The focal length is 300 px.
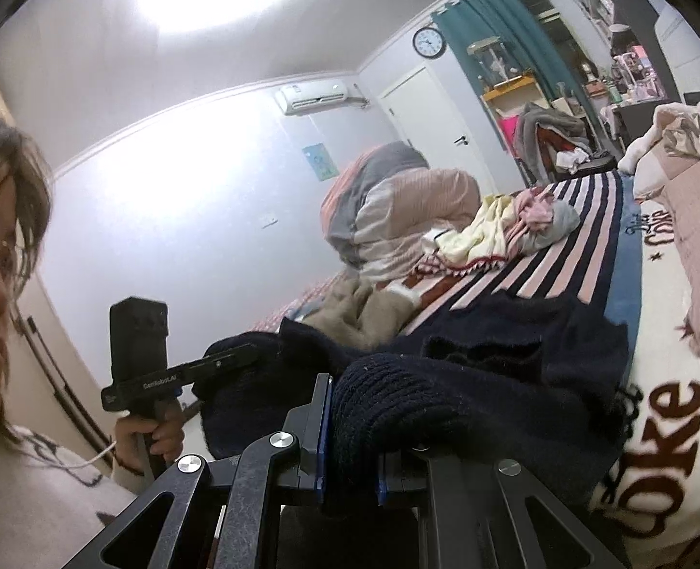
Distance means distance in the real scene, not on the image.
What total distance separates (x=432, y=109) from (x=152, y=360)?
149.55 inches

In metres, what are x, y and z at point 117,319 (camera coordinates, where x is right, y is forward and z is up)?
(-0.229, 0.226, -0.029)

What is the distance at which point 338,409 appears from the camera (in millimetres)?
85

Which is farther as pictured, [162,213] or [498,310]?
[162,213]

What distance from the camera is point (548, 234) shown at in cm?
65.5

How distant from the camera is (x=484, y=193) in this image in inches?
126.43

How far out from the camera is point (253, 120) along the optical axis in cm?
260.8

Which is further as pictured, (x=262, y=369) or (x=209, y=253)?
(x=209, y=253)

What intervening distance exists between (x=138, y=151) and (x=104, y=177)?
0.39m

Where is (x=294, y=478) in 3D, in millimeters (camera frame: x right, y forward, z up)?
(-14, 61, -47)

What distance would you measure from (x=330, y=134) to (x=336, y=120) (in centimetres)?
24.4

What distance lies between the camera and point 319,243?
9.518 feet

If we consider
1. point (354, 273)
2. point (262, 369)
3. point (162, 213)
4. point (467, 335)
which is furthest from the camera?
point (162, 213)

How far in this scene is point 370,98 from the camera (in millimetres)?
3470

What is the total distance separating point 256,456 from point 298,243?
2.79m

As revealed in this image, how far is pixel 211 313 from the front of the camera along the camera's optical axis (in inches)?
90.45

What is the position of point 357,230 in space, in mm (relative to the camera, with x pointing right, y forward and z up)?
(29, 1102, 203)

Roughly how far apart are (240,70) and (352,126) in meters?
1.51

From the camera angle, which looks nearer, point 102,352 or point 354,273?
point 354,273

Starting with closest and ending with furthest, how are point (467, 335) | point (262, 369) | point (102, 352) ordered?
point (262, 369)
point (467, 335)
point (102, 352)

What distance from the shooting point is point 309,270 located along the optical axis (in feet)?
9.26

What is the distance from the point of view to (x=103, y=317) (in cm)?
178.5

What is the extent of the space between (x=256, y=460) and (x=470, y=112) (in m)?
3.64
